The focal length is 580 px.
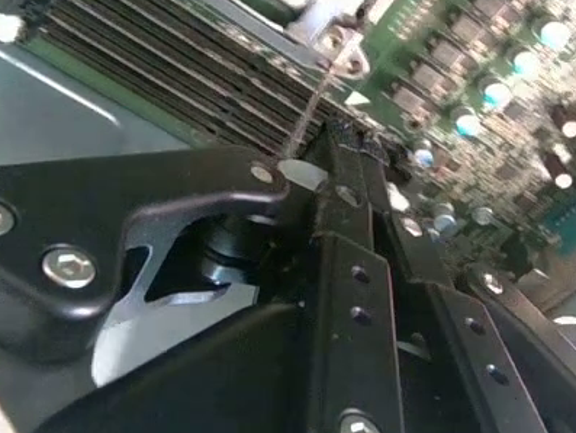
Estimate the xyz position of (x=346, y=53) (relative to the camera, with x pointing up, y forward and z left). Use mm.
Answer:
(56, 194, -20)

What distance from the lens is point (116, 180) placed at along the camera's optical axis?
0.089 meters

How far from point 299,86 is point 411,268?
116mm

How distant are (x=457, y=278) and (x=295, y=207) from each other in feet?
0.117

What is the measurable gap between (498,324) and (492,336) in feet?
0.048

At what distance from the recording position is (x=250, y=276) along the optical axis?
11.1 centimetres

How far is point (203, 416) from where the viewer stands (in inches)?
2.58

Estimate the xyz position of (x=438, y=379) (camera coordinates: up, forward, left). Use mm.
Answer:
(-24, 85, -22)

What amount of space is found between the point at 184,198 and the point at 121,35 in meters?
0.128

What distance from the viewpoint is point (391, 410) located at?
0.068m

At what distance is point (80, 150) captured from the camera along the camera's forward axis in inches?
8.23

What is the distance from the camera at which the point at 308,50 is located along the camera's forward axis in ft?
0.646

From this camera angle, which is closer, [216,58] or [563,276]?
[216,58]

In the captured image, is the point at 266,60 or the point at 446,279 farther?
the point at 266,60

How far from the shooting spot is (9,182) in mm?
78

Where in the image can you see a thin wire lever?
(318, 96)

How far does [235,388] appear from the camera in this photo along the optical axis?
2.78 inches
